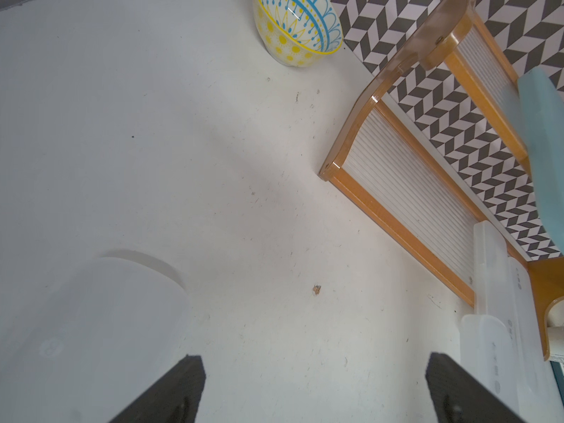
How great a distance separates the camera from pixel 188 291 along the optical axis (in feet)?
0.654

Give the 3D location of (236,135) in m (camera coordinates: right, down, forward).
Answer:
(-0.047, -0.077, 0.268)

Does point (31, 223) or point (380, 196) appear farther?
point (380, 196)

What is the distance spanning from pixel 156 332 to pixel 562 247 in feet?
1.054

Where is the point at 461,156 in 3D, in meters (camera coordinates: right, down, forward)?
(0.387, -0.112, 0.484)

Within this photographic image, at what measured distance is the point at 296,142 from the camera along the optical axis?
30.2cm

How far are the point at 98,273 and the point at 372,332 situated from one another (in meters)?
0.267

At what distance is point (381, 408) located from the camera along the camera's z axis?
0.237 m

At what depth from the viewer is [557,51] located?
0.316 meters

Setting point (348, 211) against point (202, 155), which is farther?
point (348, 211)

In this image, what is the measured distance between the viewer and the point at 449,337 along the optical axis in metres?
0.316

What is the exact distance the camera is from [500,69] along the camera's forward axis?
25.3cm

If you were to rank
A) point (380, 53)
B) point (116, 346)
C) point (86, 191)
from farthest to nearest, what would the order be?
point (380, 53)
point (86, 191)
point (116, 346)

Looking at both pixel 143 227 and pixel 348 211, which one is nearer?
pixel 143 227

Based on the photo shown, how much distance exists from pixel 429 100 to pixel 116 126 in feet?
1.631

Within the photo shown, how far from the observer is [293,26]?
0.337 meters

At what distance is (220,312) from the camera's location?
0.204 metres

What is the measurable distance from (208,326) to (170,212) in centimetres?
9.7

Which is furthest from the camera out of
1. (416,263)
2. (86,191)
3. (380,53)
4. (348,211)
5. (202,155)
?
(380,53)

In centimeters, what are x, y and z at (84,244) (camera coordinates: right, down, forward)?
(-14.1, 2.3, 18.2)

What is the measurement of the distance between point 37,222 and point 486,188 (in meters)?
0.715

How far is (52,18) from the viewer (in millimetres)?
227

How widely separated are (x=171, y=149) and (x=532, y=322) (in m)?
0.583
